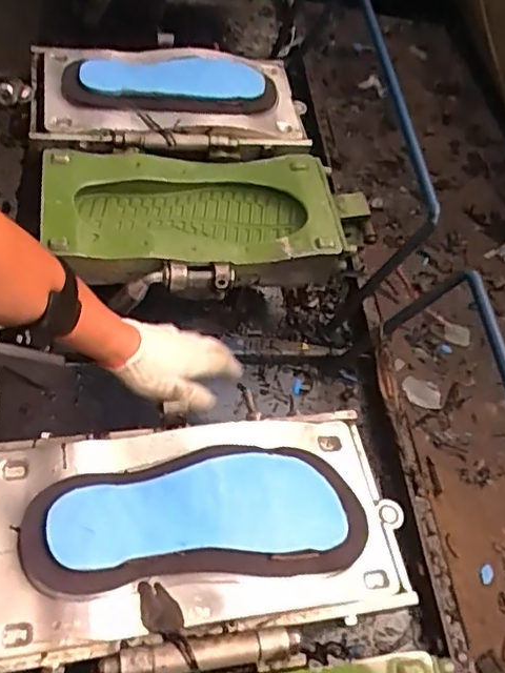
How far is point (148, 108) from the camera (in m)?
0.883
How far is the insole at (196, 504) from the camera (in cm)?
55.4
